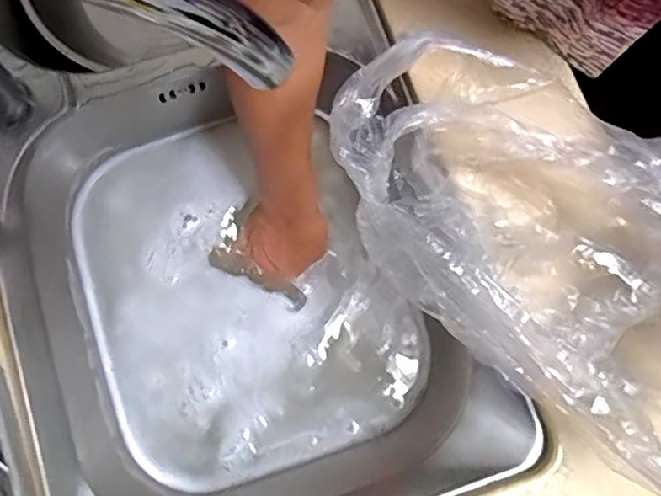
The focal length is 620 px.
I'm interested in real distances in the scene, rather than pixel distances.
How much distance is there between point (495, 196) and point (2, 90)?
391 millimetres

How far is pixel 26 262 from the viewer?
505 millimetres

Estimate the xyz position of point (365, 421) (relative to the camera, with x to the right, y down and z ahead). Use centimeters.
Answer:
(3.0, 16.3, 61.7)

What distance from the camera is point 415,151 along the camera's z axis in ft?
1.36

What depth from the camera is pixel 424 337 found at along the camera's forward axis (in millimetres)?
622

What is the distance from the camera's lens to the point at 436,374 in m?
0.61

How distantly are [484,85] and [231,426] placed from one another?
0.40 metres

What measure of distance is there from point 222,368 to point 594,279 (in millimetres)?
348

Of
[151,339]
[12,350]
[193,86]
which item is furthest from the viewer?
[151,339]

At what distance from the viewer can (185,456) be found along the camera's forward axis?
599mm

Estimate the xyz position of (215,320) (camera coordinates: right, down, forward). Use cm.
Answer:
(-11.8, 7.0, 62.1)

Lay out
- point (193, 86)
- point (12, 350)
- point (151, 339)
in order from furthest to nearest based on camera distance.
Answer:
point (151, 339)
point (193, 86)
point (12, 350)

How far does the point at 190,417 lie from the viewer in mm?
604

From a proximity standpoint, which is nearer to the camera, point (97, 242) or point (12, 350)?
point (12, 350)

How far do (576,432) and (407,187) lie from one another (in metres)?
0.23

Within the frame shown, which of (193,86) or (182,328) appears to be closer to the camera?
(193,86)

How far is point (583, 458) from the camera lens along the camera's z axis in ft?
1.59

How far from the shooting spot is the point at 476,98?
0.39 metres

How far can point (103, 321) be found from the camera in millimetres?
606

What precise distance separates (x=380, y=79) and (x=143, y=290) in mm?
373

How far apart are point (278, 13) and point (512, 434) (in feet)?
1.18

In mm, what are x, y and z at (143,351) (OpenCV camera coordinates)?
(-187, 101, 609)
